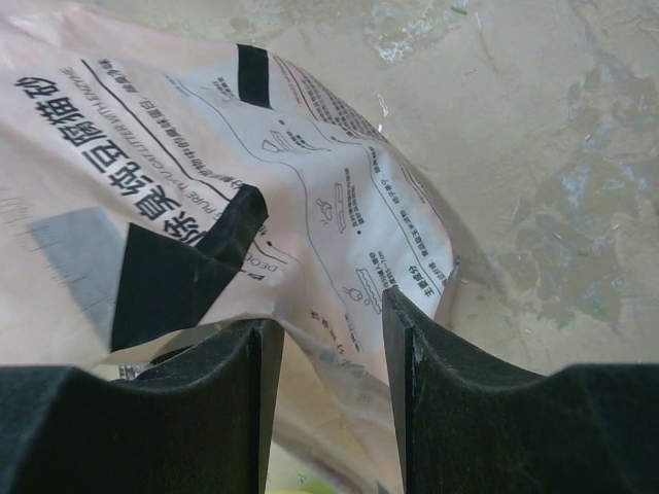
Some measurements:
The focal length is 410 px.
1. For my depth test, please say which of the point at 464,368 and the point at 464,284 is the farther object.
point at 464,284
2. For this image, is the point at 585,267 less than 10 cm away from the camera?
No
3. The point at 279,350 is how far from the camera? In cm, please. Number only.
12.7
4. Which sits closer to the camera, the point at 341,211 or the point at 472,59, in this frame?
point at 341,211
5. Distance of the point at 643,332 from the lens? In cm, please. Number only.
25.3
